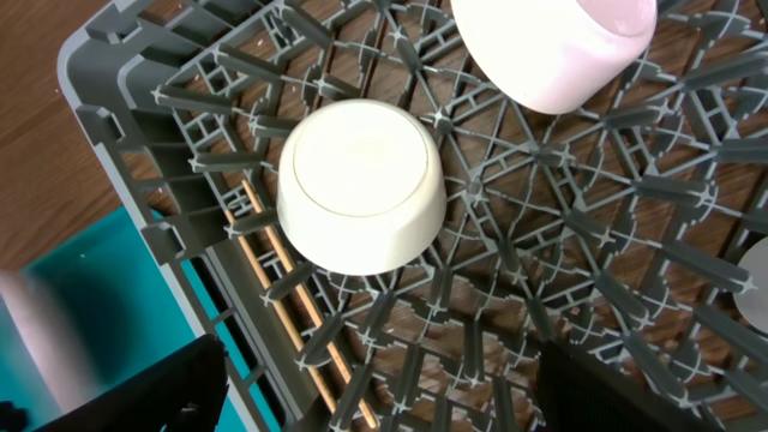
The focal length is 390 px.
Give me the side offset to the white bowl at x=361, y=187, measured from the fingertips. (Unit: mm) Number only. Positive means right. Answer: -12
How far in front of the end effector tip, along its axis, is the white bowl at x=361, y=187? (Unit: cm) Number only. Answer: 13.9
